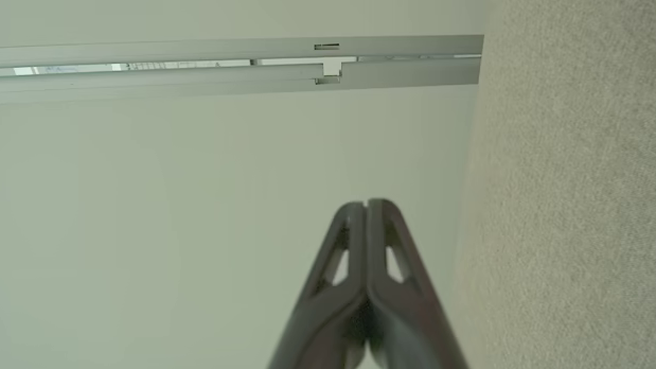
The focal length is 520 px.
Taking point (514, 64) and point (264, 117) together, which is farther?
point (264, 117)

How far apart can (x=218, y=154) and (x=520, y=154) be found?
53.2 cm

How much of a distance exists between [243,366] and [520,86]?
0.866m

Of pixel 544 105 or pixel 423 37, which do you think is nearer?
pixel 544 105

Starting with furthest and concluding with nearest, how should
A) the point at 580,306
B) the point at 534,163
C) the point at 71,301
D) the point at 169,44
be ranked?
the point at 71,301 > the point at 169,44 > the point at 534,163 > the point at 580,306

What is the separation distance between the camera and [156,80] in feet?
2.295

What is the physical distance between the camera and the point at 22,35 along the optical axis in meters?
0.680

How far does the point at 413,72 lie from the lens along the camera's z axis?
2.379 feet

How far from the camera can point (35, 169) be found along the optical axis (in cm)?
76.0

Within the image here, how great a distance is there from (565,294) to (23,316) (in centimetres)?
93.0

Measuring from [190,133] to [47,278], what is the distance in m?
0.368

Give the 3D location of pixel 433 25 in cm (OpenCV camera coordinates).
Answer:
(14.6, -21.6, 70.8)

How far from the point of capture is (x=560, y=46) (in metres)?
0.262

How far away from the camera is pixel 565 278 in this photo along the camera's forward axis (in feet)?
0.857

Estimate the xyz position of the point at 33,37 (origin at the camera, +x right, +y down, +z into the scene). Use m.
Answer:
(-0.378, -0.189, 0.682)

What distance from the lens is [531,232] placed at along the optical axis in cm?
30.2

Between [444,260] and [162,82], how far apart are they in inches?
21.53

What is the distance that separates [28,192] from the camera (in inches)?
30.76

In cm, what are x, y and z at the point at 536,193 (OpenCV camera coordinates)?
(11.9, 0.5, 29.4)

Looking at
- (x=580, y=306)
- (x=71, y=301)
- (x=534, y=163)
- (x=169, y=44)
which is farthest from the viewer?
(x=71, y=301)

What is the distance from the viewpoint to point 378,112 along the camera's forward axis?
0.756m

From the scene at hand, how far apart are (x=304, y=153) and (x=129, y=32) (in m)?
0.287

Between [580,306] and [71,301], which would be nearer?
[580,306]
